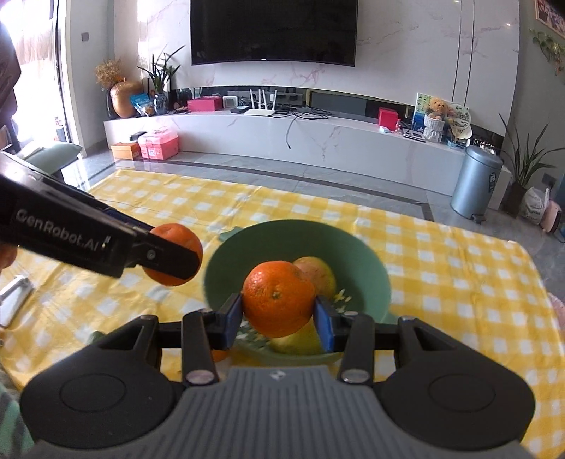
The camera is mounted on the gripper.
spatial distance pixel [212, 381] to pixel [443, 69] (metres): 1.949
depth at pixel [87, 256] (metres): 0.073
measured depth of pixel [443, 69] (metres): 1.208
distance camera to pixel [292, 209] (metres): 0.513
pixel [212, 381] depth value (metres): 0.054
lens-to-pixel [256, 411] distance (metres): 0.043
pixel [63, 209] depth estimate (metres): 0.063
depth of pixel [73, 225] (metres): 0.067
